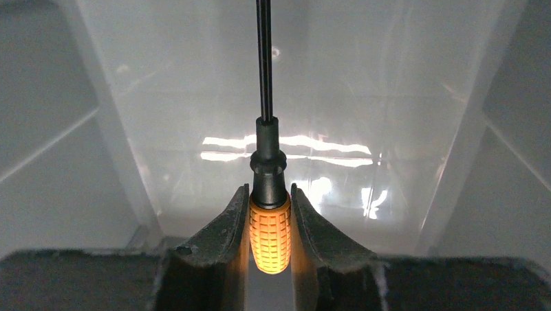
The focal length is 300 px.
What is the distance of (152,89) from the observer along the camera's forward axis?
21.1cm

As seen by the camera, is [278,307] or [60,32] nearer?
[60,32]

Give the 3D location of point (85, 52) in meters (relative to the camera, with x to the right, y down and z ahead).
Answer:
(-0.124, -0.068, 0.193)

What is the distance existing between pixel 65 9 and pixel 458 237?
0.30 metres

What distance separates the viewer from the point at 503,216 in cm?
16.2

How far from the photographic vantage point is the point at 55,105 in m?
0.17

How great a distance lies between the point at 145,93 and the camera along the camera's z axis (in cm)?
21.3

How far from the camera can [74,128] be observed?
19.1cm

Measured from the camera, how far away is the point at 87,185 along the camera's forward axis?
20.5 cm

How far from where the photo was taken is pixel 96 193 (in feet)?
0.70

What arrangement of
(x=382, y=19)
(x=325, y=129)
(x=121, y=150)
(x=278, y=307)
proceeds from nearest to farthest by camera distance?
(x=382, y=19)
(x=325, y=129)
(x=121, y=150)
(x=278, y=307)

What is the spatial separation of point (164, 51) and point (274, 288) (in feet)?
0.73

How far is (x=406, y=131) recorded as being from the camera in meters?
0.21

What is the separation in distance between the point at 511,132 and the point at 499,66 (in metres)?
0.04

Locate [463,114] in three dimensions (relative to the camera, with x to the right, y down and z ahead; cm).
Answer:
(12.4, -2.7, 19.4)

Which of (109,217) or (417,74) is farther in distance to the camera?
(109,217)

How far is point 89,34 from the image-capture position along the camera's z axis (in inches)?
7.53

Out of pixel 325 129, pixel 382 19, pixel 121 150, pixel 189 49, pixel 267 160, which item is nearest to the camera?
pixel 267 160

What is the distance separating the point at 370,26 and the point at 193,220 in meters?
0.22

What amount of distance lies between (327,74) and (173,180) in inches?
6.25

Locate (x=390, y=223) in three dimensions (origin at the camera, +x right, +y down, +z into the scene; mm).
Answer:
(101, 60, 259)

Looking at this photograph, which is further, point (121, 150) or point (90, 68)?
point (121, 150)

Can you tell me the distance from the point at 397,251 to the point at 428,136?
128 mm
